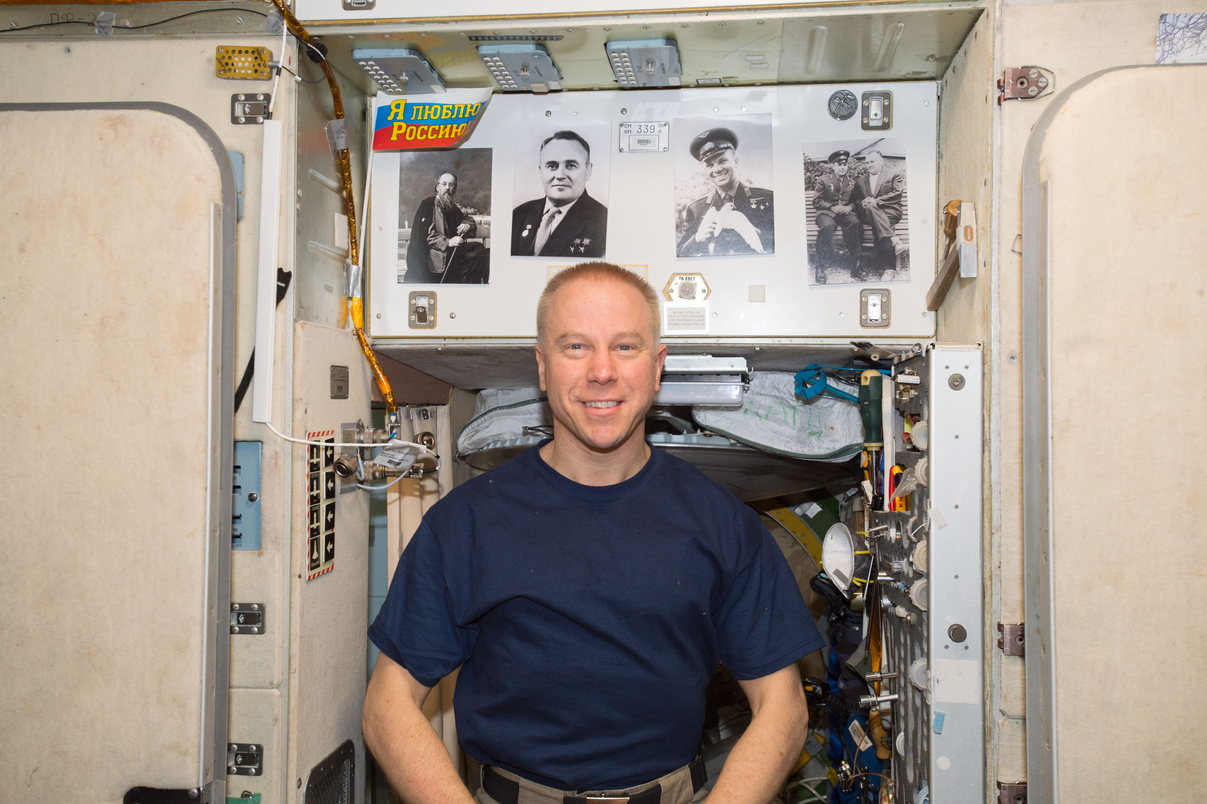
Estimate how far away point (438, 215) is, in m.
1.267
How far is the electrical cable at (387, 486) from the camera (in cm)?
123.0
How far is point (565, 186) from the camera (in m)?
1.252
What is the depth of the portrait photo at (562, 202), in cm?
125.4
